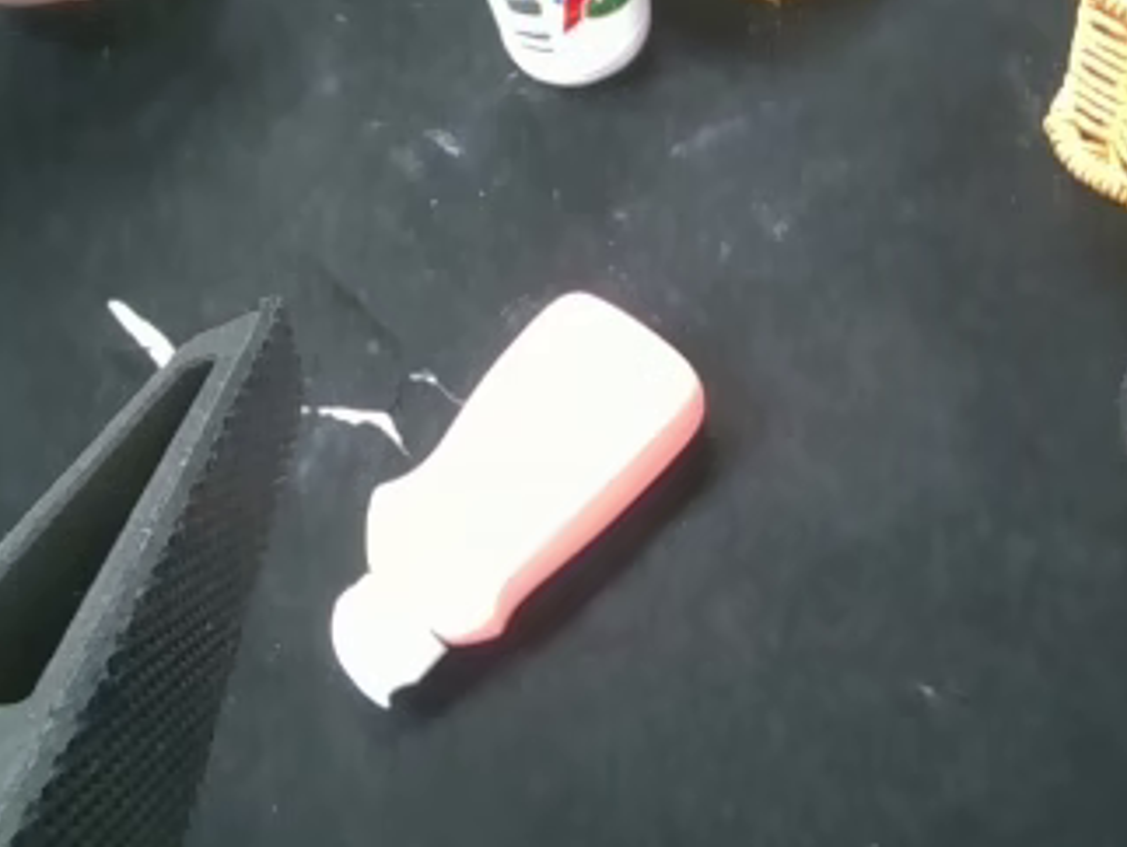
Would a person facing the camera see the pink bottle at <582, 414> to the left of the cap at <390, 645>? Yes
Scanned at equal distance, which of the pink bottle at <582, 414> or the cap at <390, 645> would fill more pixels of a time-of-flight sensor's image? The pink bottle
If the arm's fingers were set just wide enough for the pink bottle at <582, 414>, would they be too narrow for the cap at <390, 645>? No
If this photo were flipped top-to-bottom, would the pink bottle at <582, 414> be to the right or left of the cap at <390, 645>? Right
